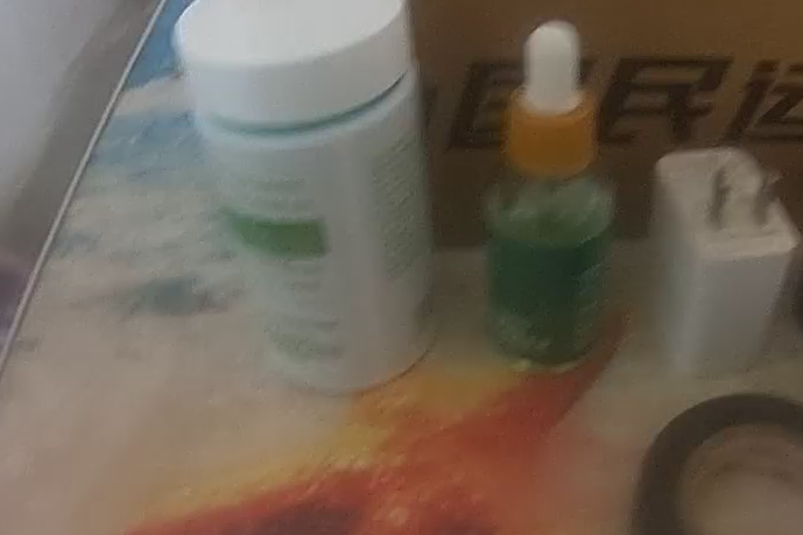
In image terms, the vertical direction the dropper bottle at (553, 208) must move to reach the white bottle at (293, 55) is up.
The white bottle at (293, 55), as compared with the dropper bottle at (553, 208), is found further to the left in the image.
